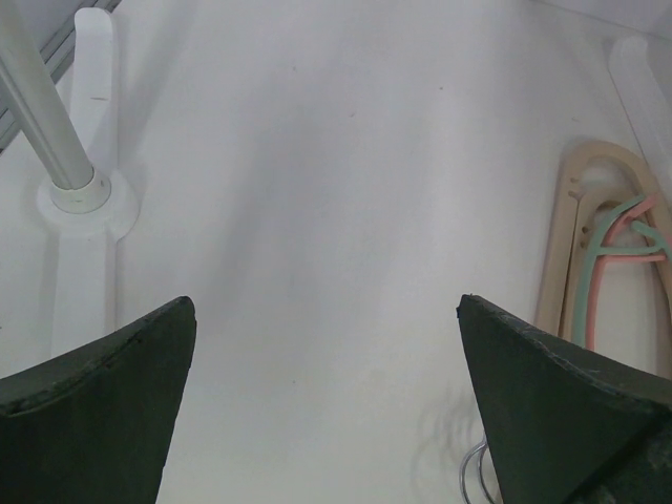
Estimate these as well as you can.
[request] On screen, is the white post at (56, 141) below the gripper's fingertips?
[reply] No.
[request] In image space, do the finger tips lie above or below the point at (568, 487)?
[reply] Above.
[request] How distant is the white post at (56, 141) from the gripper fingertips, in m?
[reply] 0.202 metres.
